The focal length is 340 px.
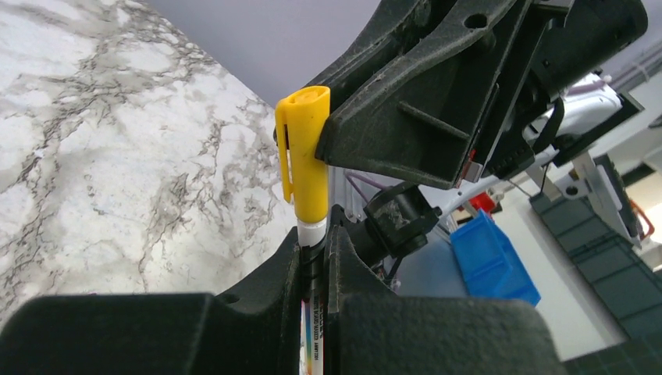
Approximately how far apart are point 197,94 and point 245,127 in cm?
8.4

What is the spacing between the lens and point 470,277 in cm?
80.6

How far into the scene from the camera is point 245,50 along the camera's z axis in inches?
24.37

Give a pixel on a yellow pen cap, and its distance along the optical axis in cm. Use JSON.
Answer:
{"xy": [303, 155], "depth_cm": 9.4}

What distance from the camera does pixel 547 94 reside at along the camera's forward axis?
0.699 feet

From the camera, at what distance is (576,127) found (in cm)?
39.2

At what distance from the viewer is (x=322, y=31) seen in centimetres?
59.9

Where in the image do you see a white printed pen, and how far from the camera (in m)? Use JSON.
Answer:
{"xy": [311, 231], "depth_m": 0.110}

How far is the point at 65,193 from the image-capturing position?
0.270 metres

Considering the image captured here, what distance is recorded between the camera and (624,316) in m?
1.829

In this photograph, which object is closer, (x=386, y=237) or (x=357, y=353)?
(x=357, y=353)

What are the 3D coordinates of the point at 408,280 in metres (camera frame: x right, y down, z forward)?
(0.135, 0.160, 0.613)

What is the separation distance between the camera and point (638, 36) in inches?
7.49

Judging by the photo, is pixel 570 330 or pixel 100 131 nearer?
pixel 100 131

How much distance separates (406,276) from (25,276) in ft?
1.734

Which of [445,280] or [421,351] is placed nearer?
[421,351]

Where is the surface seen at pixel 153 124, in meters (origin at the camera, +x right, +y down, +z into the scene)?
(-0.208, -0.077, 0.388)

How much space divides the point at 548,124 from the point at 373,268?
0.309m

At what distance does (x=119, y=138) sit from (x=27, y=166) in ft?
0.293
